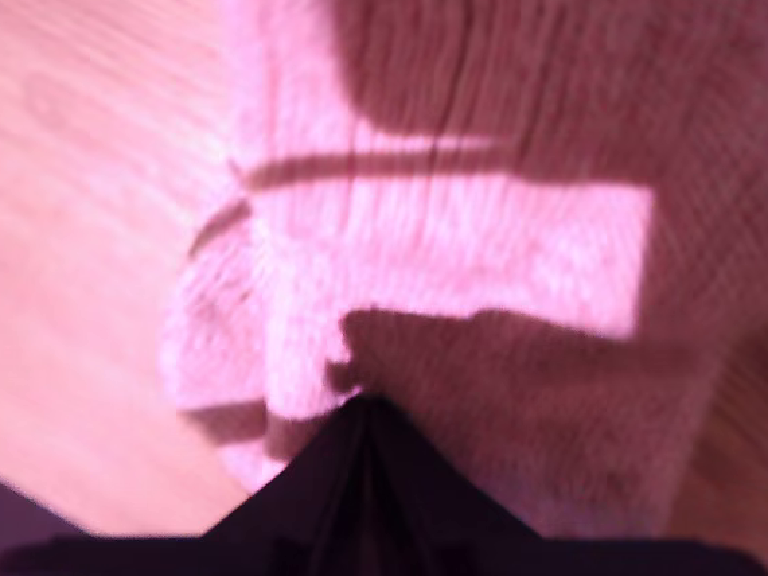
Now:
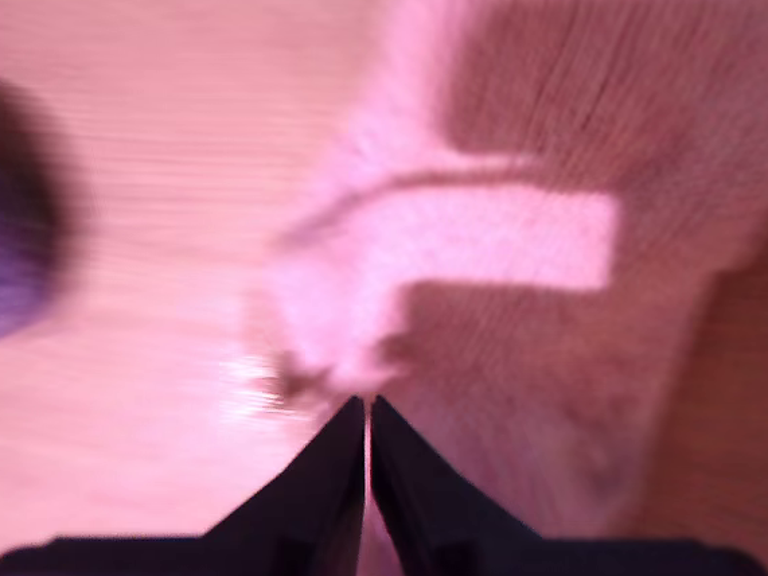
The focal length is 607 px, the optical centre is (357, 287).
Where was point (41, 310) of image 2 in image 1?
out of view
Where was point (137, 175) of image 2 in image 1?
out of view
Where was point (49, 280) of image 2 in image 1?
out of view
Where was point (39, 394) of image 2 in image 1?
[149, 27]
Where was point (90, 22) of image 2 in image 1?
out of view
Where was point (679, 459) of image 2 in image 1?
out of view
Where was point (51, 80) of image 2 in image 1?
out of view
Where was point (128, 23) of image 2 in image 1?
out of view
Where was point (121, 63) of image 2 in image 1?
out of view
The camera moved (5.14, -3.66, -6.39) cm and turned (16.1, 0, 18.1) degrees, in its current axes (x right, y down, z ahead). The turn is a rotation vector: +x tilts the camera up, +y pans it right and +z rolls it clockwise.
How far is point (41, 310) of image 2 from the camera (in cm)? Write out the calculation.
Match in image 1: out of view, so can't triangulate
Estimated depth ≈ 18.8 cm
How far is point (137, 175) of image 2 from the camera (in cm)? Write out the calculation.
Match in image 1: out of view, so can't triangulate
Estimated depth ≈ 19.0 cm
